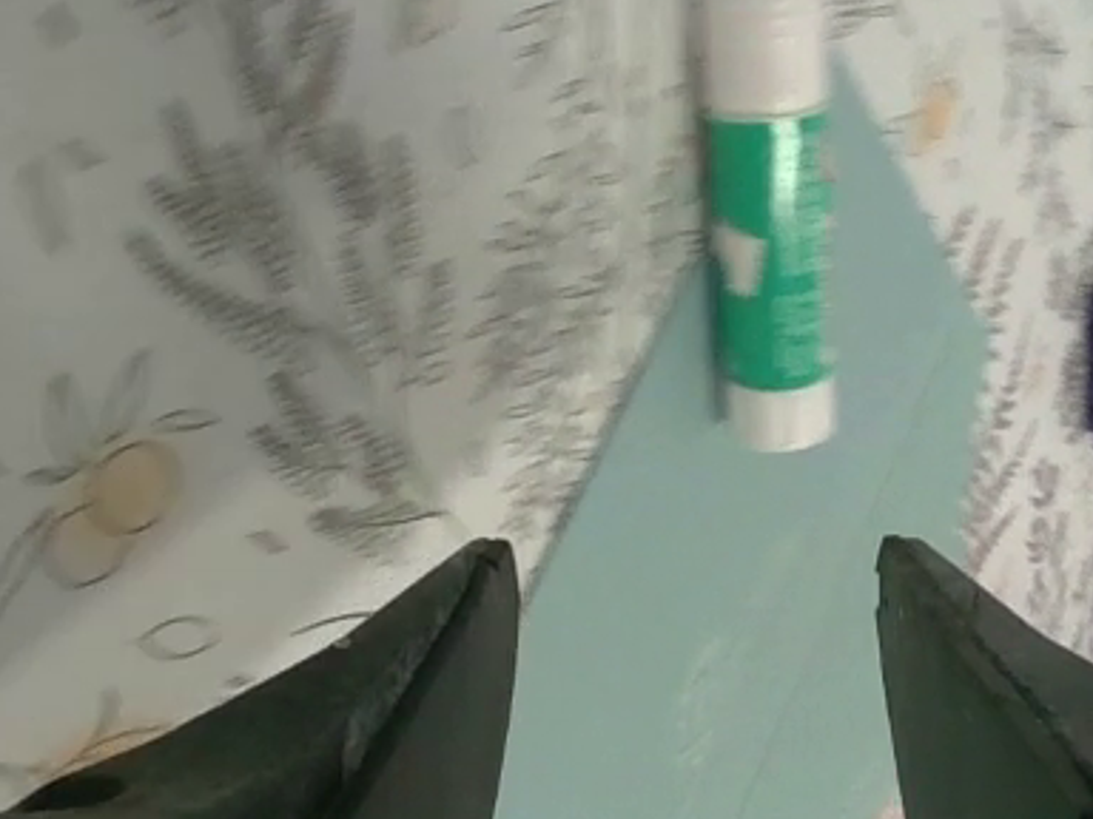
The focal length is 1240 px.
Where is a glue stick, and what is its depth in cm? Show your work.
Pixel: (767, 78)
Opposite edges: (712, 210), (829, 207)
Span in pixels = √((829 − 712)² + (210 − 207)²) = 117 px
Physical span ≈ 1.9 cm
Distance = focal length × physical span / span in pixels = 1240 × 1.9 / 117 = 20.1 cm
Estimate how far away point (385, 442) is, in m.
0.17
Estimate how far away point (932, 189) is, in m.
0.28
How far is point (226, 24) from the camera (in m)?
0.13
